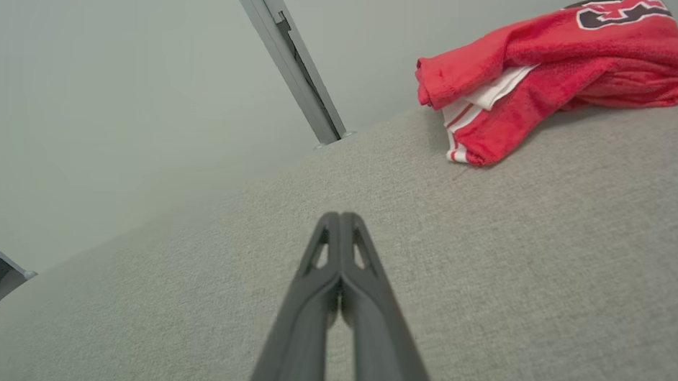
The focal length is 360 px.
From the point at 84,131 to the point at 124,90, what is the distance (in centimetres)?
15.0

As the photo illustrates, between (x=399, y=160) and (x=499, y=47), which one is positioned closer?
(x=499, y=47)

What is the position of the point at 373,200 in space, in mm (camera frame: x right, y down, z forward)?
(29, 8, 300)

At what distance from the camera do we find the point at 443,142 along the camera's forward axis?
330 mm

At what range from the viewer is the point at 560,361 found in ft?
0.50

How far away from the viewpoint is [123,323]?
1.040ft

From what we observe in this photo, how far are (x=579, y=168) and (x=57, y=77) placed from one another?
898 millimetres

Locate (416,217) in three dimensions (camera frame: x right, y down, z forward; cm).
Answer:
(5.7, 1.9, 26.1)

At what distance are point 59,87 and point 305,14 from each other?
0.53m

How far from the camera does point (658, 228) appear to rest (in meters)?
0.18

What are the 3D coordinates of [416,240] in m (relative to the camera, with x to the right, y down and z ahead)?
(0.053, 0.034, 0.243)

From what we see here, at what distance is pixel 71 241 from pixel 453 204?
1.09m

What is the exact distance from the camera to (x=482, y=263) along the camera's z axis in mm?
207

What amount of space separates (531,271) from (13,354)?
521 millimetres

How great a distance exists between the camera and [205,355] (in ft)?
0.80

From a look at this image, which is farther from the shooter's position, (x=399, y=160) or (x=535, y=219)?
(x=399, y=160)

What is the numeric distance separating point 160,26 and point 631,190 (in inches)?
29.08

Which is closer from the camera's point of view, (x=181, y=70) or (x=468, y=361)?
(x=468, y=361)

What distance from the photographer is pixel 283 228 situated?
0.33m

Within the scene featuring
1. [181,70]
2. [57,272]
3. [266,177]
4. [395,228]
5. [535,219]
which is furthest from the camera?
[181,70]

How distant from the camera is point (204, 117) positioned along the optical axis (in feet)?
2.46

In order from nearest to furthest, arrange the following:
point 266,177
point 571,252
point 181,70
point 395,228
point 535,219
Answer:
point 571,252 < point 535,219 < point 395,228 < point 266,177 < point 181,70

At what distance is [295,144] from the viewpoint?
779 millimetres
